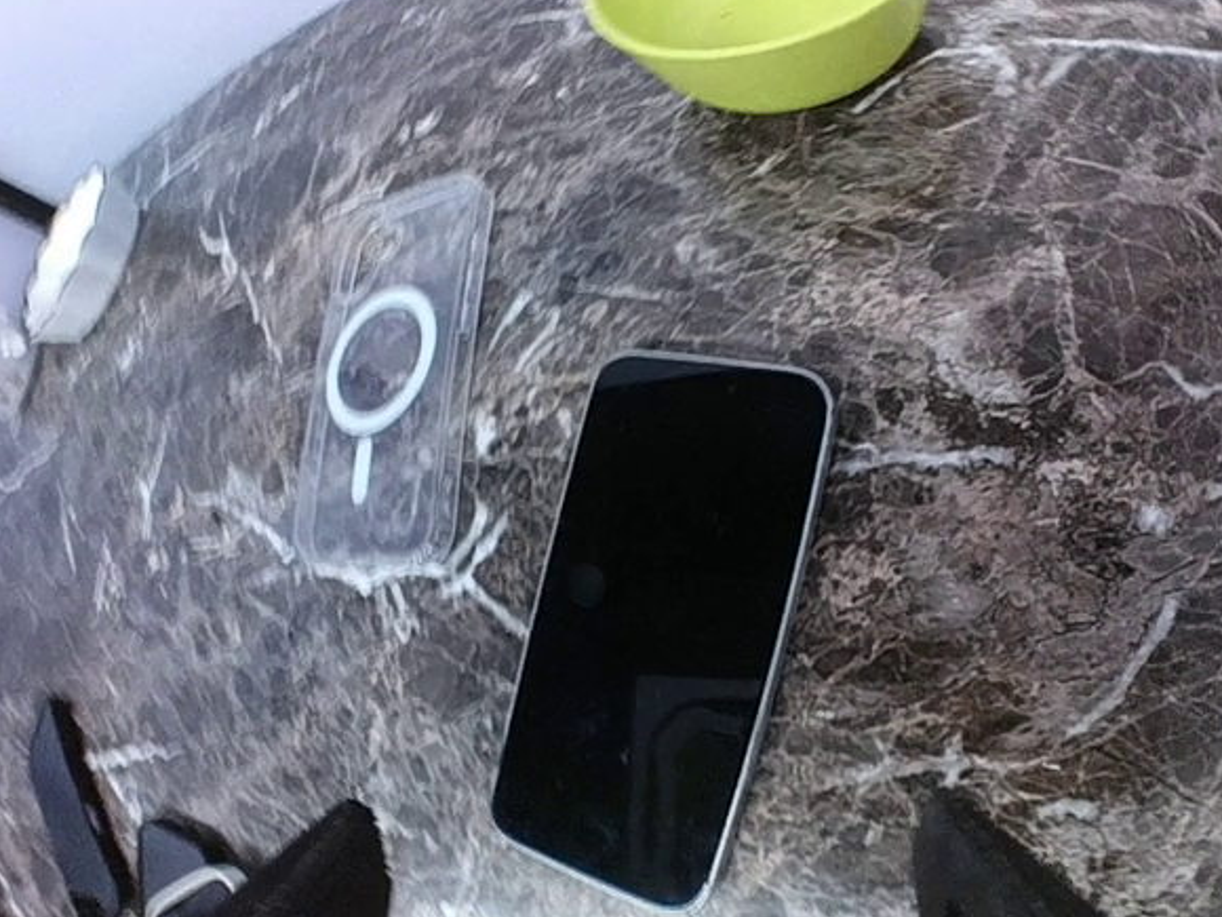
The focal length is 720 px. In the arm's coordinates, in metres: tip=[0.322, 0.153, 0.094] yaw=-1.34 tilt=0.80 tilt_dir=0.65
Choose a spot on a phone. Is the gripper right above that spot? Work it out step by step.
Phone: at (696, 479)
Where the gripper would land: (785, 770)
Error right in the image ~ -0.019 m
Error up in the image ~ 0.075 m
Image right, in the arm's axes = (cos(yaw), sin(yaw)) = (cos(-1.34), sin(-1.34)) = (0.229, -0.973)
Image up, in the arm's axes = (-sin(yaw), cos(yaw)) = (0.973, 0.229)
Move = error right * image right + error up * image up = -0.019 * (0.229, -0.973) + 0.075 * (0.973, 0.229) = (0.069, 0.036) m
Goal = tip + move = (0.322, 0.153) + (0.069, 0.036) = (0.391, 0.189) m
Length of the move = sqrt(0.069**2 + 0.036**2) = 0.078 m
Lined up (within 0.02 m)? 0.078 >= 0.02, so no
